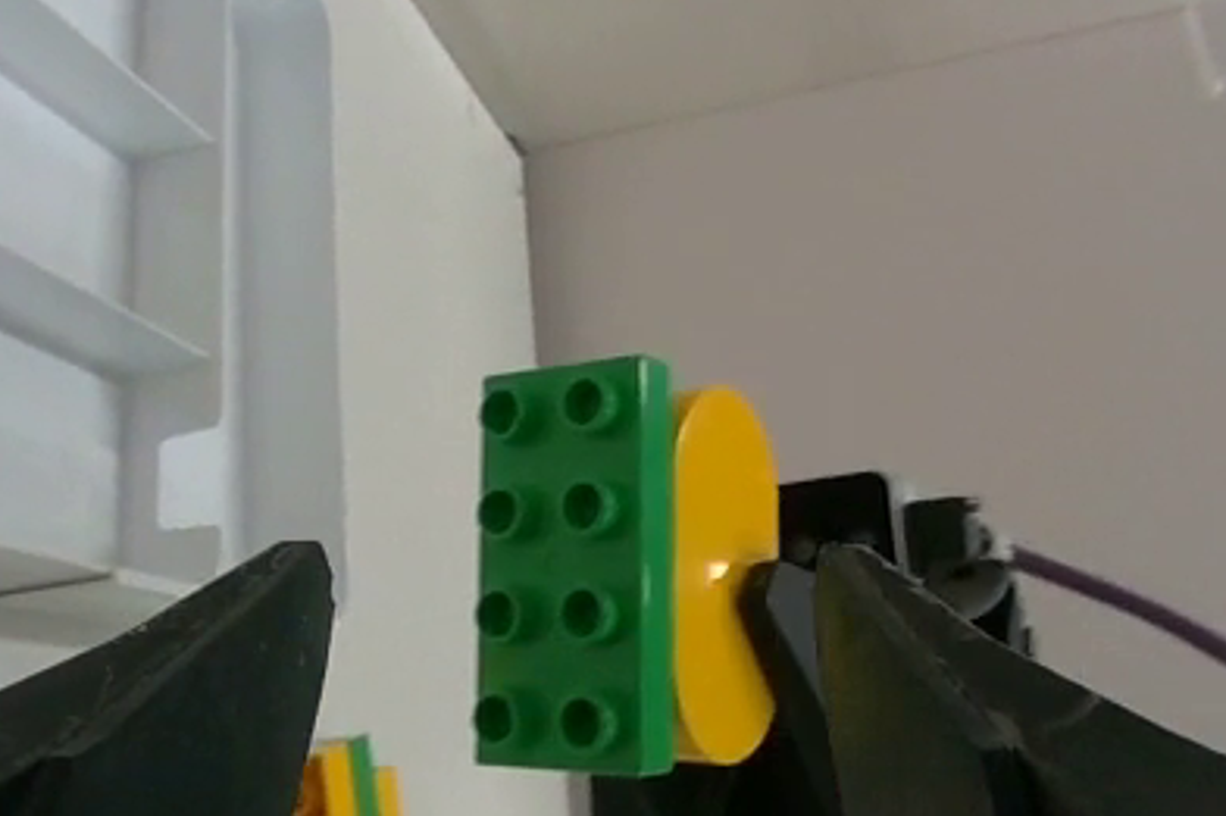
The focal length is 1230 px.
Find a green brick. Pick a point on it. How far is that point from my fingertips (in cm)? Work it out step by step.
Where the fingertips would meet: at (586, 566), depth ≈ 14.9 cm
Green brick: at (577, 439), depth ≈ 18.9 cm
Ahead = object depth − fingertip depth = 18.9 − 14.9 = 4.0 cm
Right of the fingertips ≈ -0.3 cm
Down from the fingertips ≈ -1.5 cm
Straight-line distance = √(ahead² + right² + down²) = √(4.0² + (-0.3)² + (-1.5)²) = 4.3 cm
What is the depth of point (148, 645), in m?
0.106
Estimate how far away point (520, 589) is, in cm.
18.9
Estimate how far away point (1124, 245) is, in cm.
84.1
